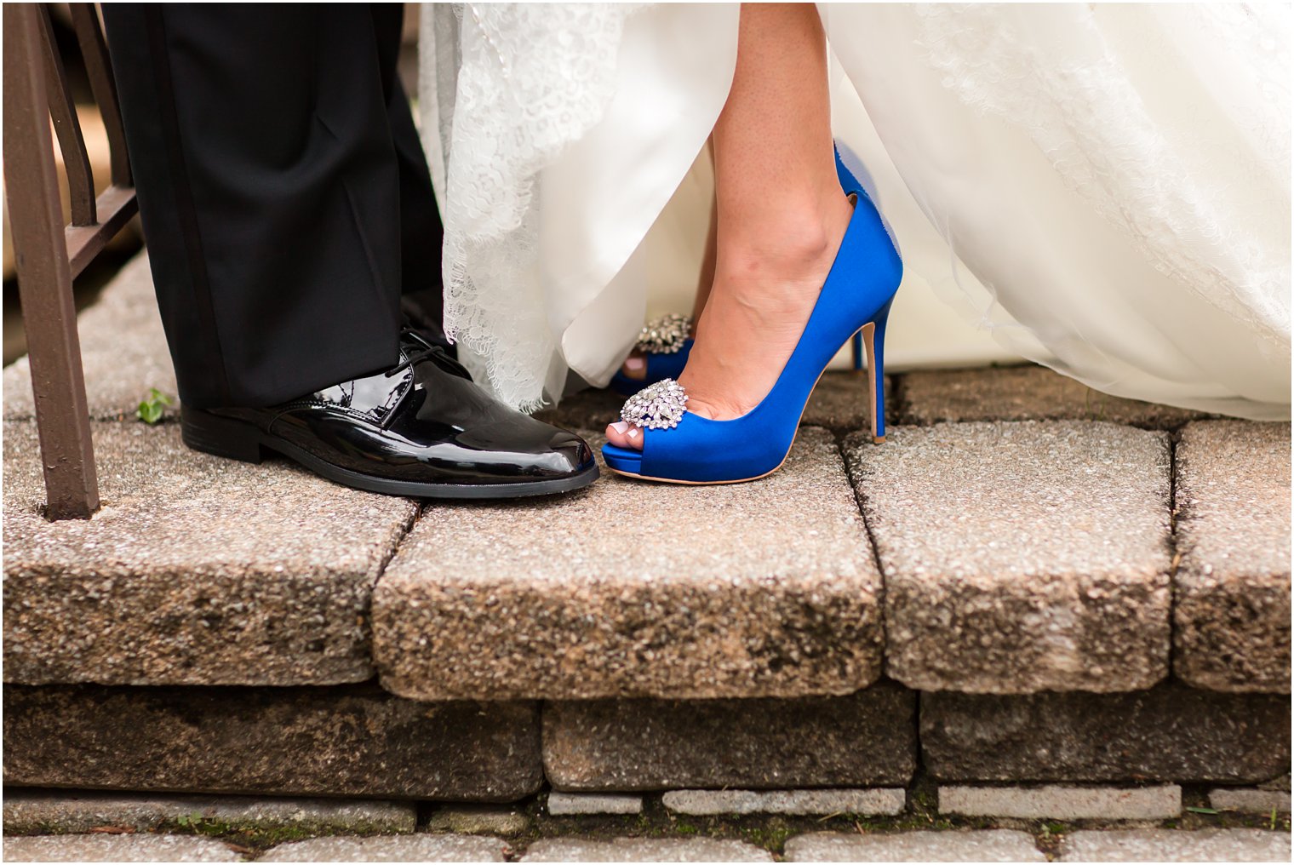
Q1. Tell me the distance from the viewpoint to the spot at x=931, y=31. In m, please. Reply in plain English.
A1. The spot at x=931, y=31 has a depth from the camera of 0.986 meters.

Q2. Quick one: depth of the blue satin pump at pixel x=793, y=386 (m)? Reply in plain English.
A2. Looking through the camera, the blue satin pump at pixel x=793, y=386 is about 1.049 meters away.

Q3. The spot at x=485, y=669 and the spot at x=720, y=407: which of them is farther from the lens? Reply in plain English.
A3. Of the spot at x=485, y=669 and the spot at x=720, y=407, the more distant from the viewpoint is the spot at x=720, y=407.

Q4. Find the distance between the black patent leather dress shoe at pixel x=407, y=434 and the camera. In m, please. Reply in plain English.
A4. The distance between the lens and the black patent leather dress shoe at pixel x=407, y=434 is 1.004 meters.

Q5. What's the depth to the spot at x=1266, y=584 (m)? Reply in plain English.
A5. Looking through the camera, the spot at x=1266, y=584 is about 0.869 meters away.

